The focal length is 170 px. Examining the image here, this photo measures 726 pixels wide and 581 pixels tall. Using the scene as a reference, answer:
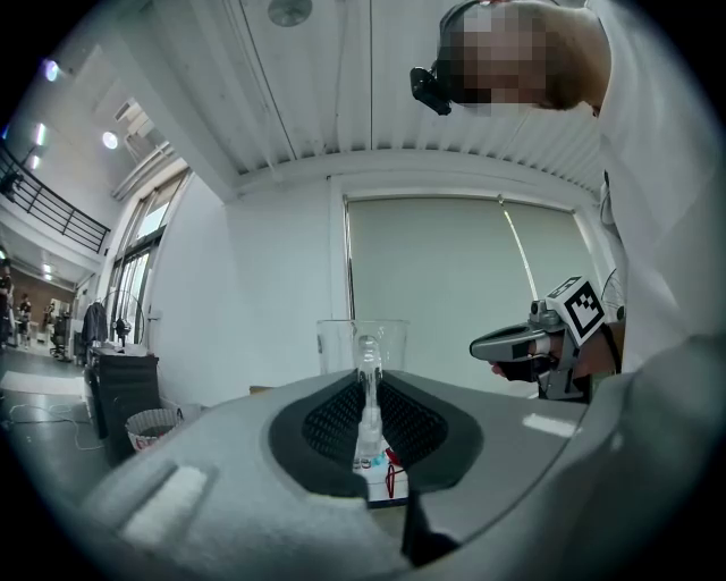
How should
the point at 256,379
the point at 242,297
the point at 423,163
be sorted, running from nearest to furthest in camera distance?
the point at 256,379 < the point at 242,297 < the point at 423,163

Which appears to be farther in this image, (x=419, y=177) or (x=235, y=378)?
(x=419, y=177)

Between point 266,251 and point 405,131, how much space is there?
159.3cm

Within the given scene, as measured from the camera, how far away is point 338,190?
1.36 meters

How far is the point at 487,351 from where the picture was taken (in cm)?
19.9

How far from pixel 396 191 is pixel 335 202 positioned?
61.5cm

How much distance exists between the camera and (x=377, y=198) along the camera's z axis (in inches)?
60.08

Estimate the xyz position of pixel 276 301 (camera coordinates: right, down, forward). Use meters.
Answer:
(-0.631, 0.097, 1.152)

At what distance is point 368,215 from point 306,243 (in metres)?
0.63

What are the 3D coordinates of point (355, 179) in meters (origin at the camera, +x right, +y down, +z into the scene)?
(-0.075, -0.988, 1.411)

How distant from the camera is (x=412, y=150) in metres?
1.35

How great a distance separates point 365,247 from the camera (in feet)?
4.65

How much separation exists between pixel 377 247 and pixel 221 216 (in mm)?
1655

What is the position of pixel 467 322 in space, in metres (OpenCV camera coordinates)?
(0.823, 0.277, 1.219)

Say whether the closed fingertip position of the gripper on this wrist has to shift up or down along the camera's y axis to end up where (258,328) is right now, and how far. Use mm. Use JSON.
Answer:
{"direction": "down", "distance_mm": 240}

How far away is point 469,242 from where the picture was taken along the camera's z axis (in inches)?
54.75

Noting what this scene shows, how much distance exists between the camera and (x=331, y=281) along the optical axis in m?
1.13

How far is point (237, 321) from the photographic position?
1120 millimetres

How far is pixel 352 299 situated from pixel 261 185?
56.72 inches

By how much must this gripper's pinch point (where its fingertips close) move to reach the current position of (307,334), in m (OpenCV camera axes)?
(-0.377, 0.253, 0.969)

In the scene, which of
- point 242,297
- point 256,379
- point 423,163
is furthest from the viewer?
point 423,163

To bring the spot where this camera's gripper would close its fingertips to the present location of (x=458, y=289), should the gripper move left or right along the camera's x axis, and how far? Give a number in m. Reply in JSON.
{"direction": "right", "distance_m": 0.764}

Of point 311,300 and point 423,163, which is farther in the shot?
point 423,163

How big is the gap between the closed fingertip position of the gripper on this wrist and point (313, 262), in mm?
1191

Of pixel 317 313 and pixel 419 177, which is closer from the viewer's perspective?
pixel 317 313

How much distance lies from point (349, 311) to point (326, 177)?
1.26 meters

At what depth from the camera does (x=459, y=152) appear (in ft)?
4.39
